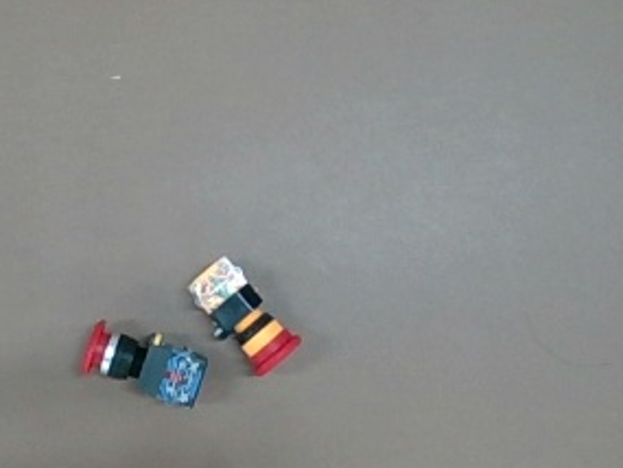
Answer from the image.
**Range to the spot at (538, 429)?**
22.8 inches.

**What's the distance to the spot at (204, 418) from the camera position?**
22.1 inches.

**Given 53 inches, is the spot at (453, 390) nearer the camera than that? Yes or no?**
Yes.

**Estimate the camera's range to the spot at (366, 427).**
22.4 inches.

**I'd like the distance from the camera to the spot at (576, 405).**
22.9 inches.

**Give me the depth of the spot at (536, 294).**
23.0 inches.

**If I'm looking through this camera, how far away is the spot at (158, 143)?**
22.3 inches.

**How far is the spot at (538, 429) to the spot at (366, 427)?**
4.6 inches.

